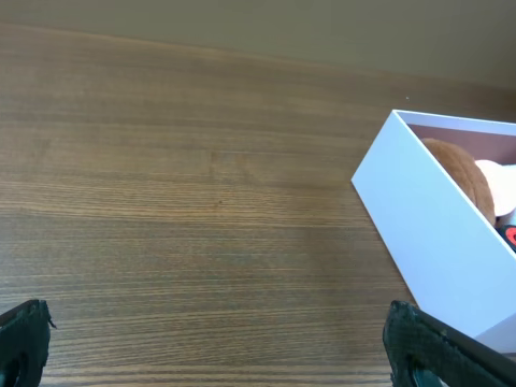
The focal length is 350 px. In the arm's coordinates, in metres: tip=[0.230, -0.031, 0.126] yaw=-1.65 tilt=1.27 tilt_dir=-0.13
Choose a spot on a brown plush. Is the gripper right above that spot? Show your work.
Brown plush: at (450, 155)
Where the gripper would land: below the image
Offset right in the image ≈ 0.208 m
Offset up in the image ≈ 0.190 m
Image right, in the arm's axes = (cos(yaw), sin(yaw)) = (cos(-1.65), sin(-1.65)) = (-0.079, -0.997)
Image up, in the arm's axes = (-sin(yaw), cos(yaw)) = (0.997, -0.079)
Move = offset right · image right + offset up · image up = 0.208 · (-0.079, -0.997) + 0.190 · (0.997, -0.079) = (0.173, -0.222) m
New position = tip + move = (0.230, -0.031) + (0.173, -0.222) = (0.403, -0.253) m
Distance to move = √(0.173² + (-0.222)²) = 0.281 m
Lined up (within 0.02 m)? 0.281 ≥ 0.02, so no
